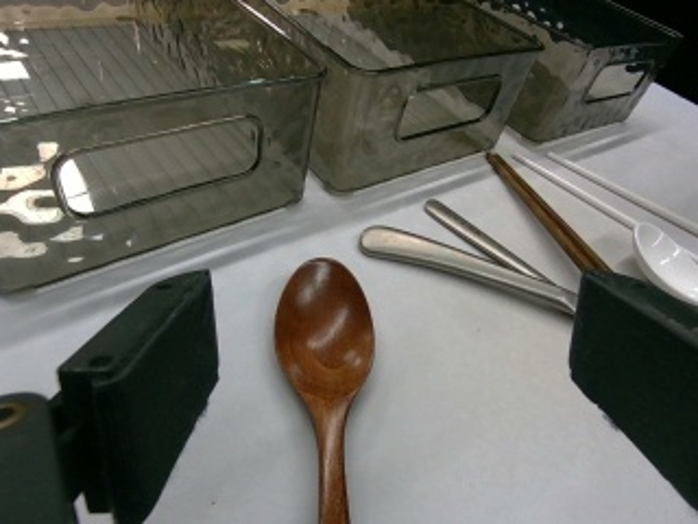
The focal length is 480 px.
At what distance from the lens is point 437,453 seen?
179 mm

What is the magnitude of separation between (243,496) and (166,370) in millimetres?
102

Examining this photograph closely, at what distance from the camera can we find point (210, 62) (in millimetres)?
306

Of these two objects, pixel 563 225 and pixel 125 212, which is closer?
pixel 125 212

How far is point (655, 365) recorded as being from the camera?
73 millimetres

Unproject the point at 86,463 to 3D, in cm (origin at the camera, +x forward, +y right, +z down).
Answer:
(6.4, -3.6, 2.7)

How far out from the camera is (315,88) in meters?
0.214

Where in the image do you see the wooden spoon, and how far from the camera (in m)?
(326, 328), 0.191 m

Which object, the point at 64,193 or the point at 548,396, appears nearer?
the point at 64,193

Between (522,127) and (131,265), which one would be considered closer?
(131,265)

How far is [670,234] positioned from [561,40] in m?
0.150

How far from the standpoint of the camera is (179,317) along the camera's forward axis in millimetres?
80

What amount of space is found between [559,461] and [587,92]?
278 millimetres

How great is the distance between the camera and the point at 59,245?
7.40 inches

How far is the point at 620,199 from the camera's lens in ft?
1.099

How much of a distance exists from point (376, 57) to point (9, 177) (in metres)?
0.334

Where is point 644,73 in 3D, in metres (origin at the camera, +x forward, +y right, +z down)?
(0.380, 0.242, -0.154)

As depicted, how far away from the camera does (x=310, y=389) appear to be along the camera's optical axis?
0.581 ft
